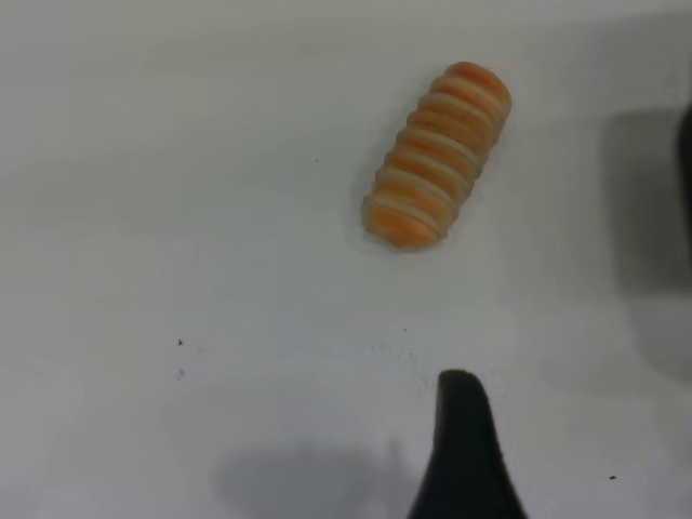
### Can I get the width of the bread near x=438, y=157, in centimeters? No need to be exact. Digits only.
6

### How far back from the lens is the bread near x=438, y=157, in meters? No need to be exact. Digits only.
0.45

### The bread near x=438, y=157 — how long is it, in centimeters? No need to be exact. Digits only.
15

